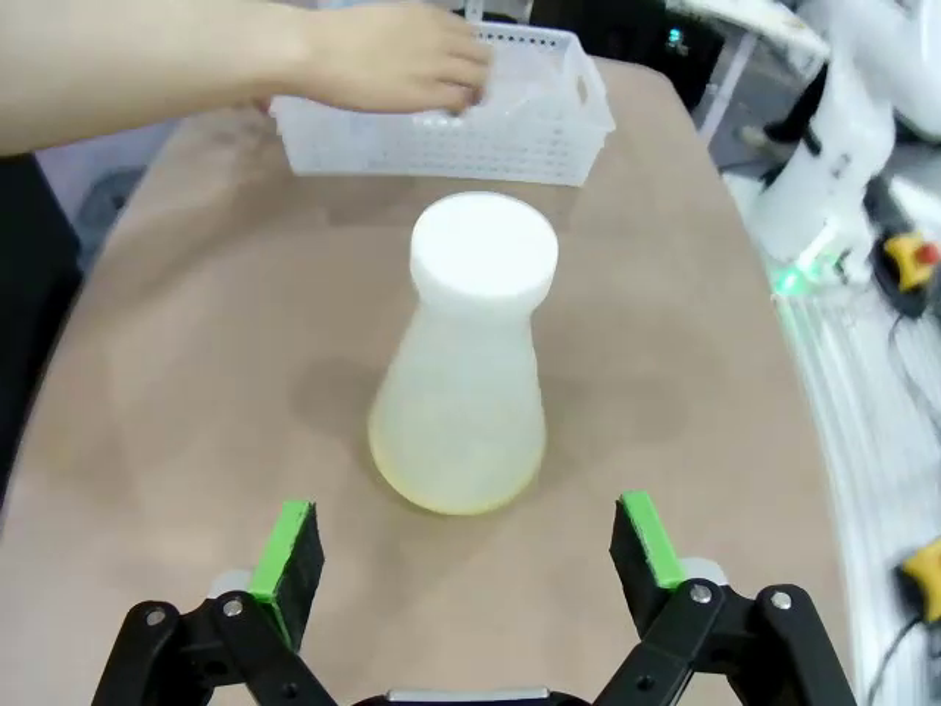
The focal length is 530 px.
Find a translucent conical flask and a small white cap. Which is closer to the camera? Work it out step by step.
Translucent conical flask: at (456, 419), depth ≈ 22.7 cm
Small white cap: at (485, 250), depth ≈ 17.9 cm
Compare the depths: 17.9 < 22.7
Closer: small white cap
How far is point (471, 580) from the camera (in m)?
0.278
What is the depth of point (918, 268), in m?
0.605
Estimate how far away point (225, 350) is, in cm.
34.4
